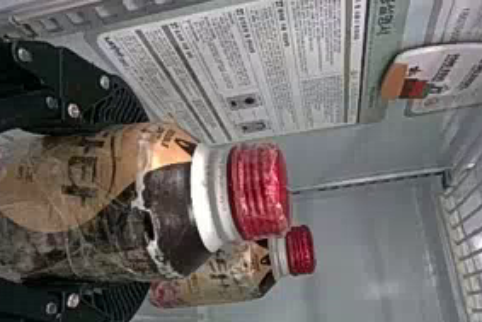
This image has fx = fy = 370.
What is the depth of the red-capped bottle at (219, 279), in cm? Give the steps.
True span ≈ 12.6 cm
Edges: (151, 300), (314, 251)
Span in pixels = √((314 - 151)² + (300 - 251)²) = 170 px
Depth = focal length × true span / span in pixels = 370 × 12.6 / 170 = 27.4 cm
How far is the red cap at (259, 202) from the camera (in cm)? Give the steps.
True span ≈ 3.1 cm
Edges: (253, 145), (263, 235)
Span in pixels = √((263 - 253)² + (235 - 145)²) = 91 px
Depth = focal length × true span / span in pixels = 370 × 3.1 / 91 = 12.6 cm
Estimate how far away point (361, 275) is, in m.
0.415
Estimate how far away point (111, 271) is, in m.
0.127
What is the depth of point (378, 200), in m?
0.432
